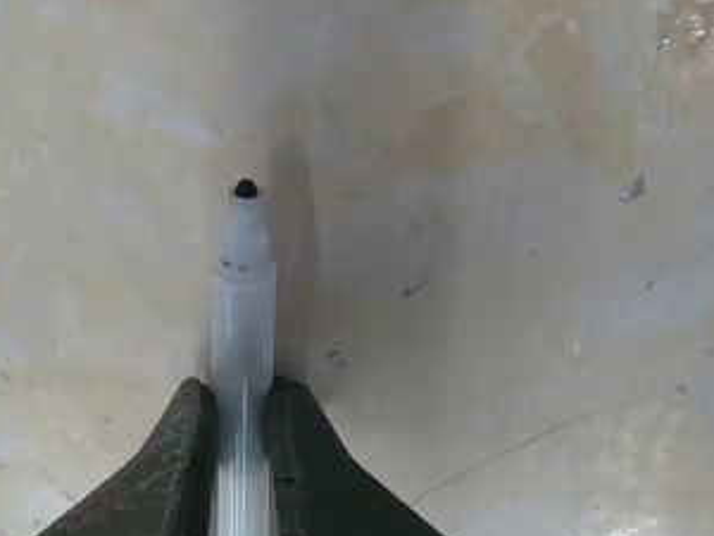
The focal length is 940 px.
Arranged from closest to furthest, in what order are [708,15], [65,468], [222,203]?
[708,15] → [222,203] → [65,468]

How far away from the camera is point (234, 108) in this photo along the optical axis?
0.412ft

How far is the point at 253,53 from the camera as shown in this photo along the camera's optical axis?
0.398ft

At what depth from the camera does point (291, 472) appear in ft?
0.34

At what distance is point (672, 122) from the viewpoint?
120 millimetres

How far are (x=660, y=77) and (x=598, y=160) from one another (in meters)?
0.01

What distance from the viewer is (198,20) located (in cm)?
12.0

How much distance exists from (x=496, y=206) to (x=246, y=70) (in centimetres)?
3.8

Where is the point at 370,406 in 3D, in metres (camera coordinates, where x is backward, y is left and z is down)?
(-0.149, -0.002, 0.022)

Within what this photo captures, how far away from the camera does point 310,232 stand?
13.4cm

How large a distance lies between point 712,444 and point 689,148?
0.05 m

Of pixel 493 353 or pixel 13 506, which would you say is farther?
pixel 13 506

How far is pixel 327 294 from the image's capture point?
0.456 ft

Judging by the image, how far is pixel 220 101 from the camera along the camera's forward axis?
0.12 m

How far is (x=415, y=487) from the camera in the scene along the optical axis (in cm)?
15.6

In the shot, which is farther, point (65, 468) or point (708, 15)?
point (65, 468)

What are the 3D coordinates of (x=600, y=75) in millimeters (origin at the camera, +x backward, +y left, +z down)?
(-118, -30, -24)

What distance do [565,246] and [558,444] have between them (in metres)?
0.04

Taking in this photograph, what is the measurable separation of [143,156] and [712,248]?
7.9 cm

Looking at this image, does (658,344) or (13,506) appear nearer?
(658,344)

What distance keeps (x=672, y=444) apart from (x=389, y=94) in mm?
70

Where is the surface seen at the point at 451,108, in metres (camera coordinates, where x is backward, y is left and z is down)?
(-0.122, -0.012, -0.021)

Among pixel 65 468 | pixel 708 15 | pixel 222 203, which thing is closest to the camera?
pixel 708 15
